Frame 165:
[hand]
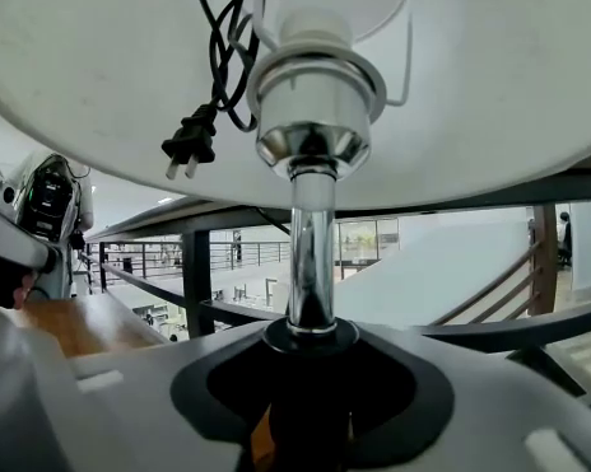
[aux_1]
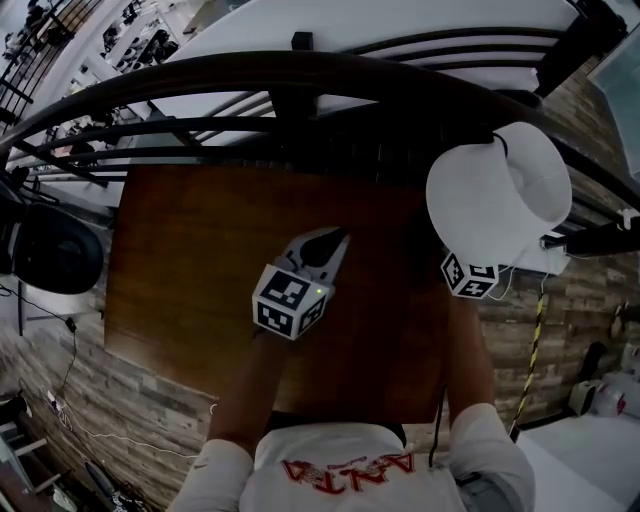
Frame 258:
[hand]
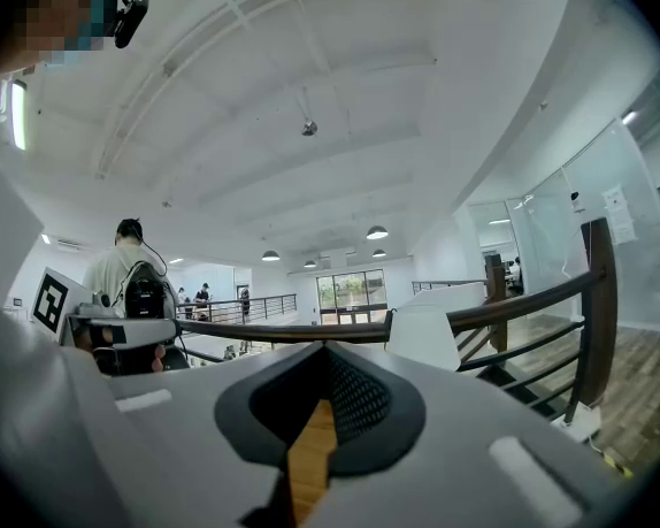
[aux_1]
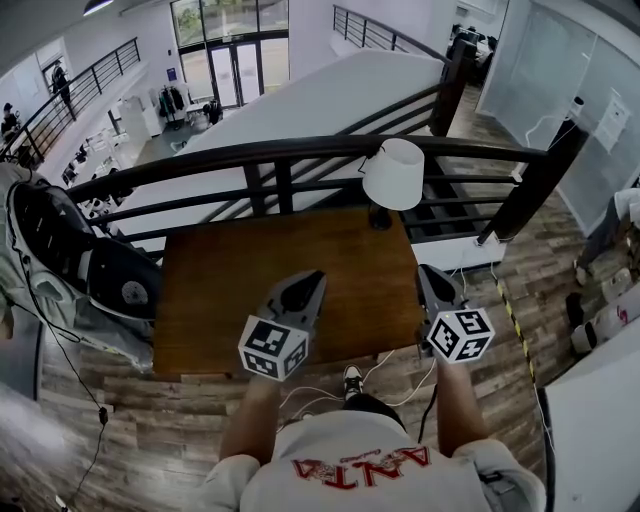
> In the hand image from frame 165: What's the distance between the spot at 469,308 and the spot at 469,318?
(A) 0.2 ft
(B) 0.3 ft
B
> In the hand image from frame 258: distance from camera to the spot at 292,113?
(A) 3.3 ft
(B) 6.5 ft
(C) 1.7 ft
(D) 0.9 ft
B
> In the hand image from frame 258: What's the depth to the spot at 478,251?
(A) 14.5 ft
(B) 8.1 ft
B
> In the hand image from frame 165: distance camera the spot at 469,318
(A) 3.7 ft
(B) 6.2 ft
A
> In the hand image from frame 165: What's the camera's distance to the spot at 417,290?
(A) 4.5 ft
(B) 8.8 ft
A
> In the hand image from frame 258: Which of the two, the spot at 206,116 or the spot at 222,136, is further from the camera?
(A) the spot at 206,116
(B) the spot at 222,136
B
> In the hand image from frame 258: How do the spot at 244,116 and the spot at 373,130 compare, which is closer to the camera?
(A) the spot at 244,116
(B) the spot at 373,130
A
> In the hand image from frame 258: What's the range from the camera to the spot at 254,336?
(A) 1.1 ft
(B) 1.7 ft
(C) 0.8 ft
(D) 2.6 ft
D
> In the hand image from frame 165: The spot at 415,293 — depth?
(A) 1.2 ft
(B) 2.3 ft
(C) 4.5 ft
C
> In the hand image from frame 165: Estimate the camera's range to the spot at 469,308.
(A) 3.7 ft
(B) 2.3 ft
A
